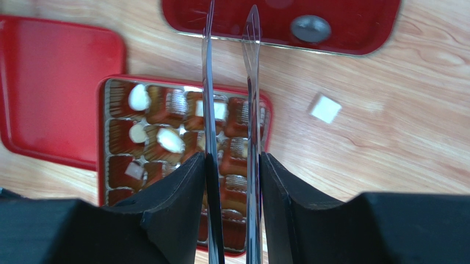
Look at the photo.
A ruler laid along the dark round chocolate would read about 4 centimeters.
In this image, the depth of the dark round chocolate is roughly 23 centimeters.
